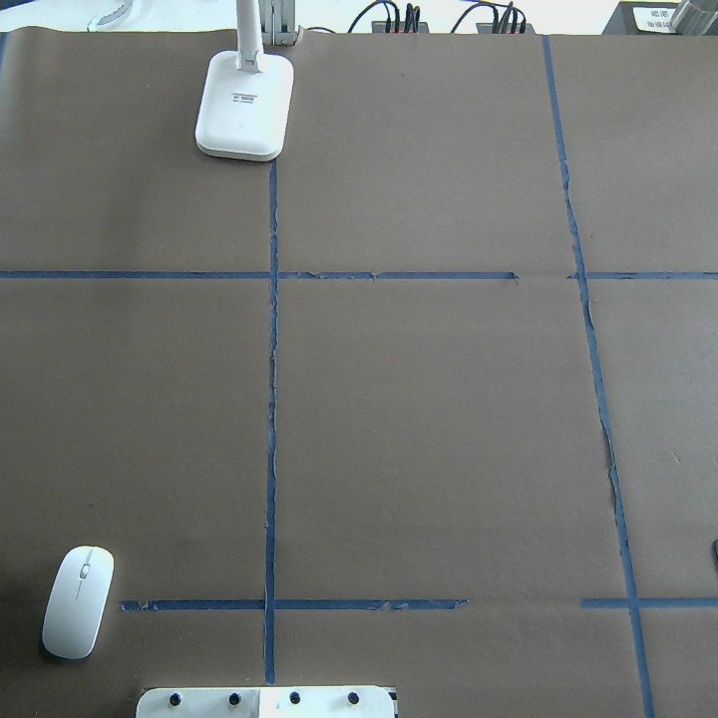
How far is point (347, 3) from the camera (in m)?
1.204
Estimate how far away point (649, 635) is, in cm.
75.2
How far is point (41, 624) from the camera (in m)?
0.744
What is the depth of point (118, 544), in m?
0.778
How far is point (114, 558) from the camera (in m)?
0.756
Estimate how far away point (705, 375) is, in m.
0.856
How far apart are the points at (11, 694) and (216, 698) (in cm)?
21.3
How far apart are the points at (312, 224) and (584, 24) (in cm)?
66.6
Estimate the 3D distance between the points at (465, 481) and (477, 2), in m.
0.840
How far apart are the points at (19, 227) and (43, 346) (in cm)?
18.0
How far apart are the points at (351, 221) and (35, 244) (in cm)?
41.5
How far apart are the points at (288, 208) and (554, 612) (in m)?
0.586
